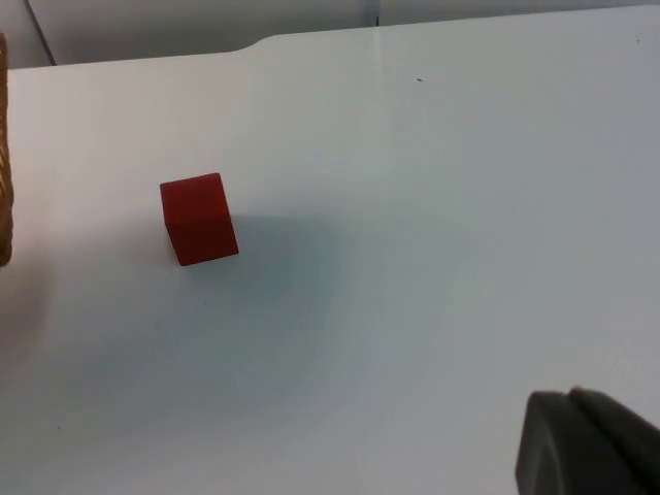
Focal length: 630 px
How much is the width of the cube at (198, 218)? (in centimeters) roughly 4.8 cm
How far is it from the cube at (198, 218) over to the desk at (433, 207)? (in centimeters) roughly 20.0 cm
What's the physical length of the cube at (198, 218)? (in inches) roughly 2.6 in
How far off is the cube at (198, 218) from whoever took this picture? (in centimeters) roughly 48.0 cm
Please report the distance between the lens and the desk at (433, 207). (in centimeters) roughly 54.2 cm
